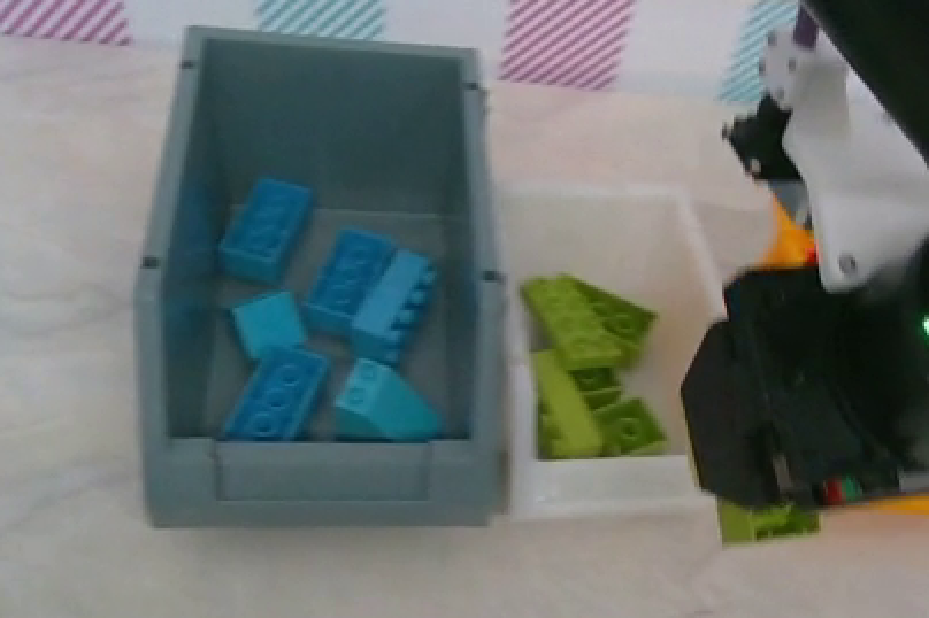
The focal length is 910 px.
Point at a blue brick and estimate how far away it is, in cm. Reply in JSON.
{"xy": [286, 387], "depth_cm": 45.7}
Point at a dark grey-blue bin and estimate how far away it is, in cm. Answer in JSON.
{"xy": [366, 122], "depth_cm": 51.2}
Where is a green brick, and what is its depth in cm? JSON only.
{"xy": [576, 329], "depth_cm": 48.9}
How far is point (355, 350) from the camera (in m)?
0.485
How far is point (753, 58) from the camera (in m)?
0.683
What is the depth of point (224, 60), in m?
0.469
